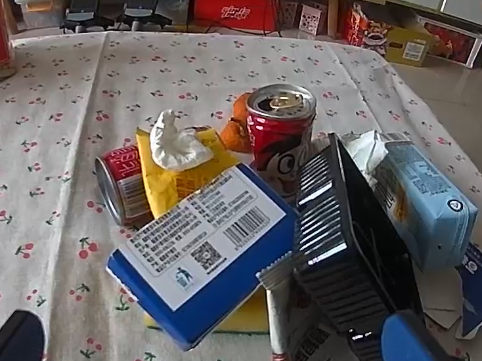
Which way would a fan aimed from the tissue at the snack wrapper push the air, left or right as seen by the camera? Right.
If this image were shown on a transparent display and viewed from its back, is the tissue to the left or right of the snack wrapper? Right.
